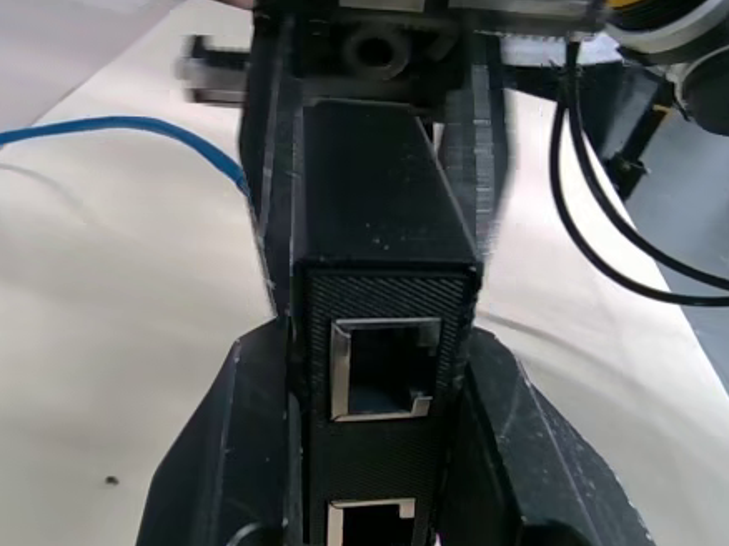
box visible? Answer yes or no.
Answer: yes
